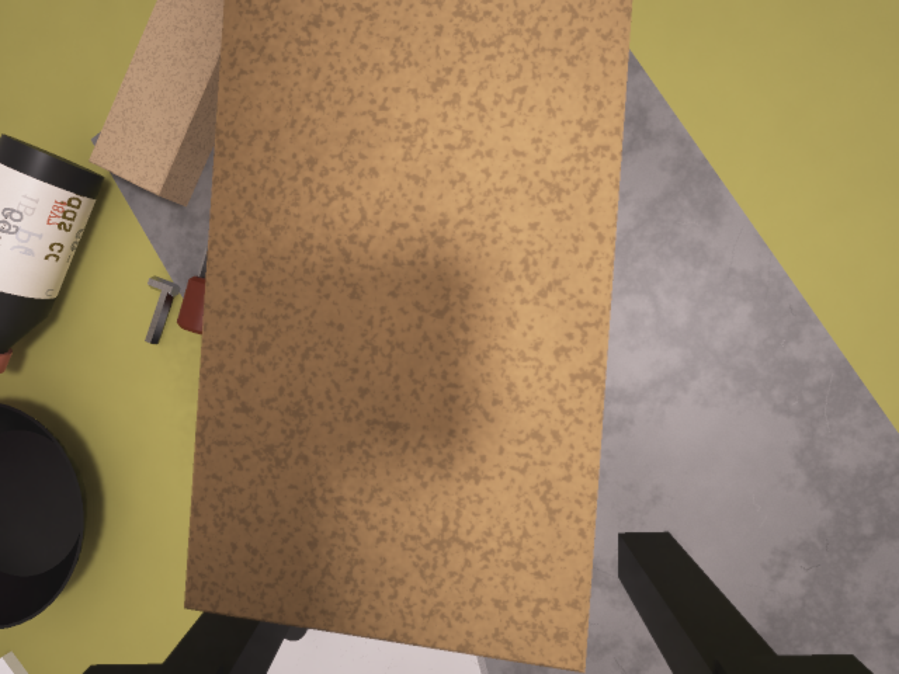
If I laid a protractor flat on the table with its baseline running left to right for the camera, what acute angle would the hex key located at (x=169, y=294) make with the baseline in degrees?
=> 70°
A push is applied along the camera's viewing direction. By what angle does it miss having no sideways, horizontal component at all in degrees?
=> 8°
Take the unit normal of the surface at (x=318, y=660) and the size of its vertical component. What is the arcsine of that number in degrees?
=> 90°
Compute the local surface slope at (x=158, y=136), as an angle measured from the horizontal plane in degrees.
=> 0°
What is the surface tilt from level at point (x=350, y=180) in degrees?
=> 0°
